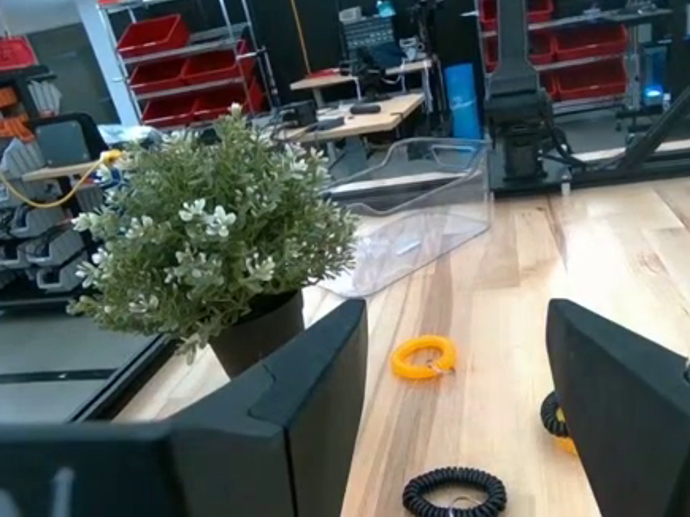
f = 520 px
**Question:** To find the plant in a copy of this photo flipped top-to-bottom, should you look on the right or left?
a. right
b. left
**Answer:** b

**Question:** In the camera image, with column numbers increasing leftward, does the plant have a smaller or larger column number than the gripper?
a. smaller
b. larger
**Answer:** b

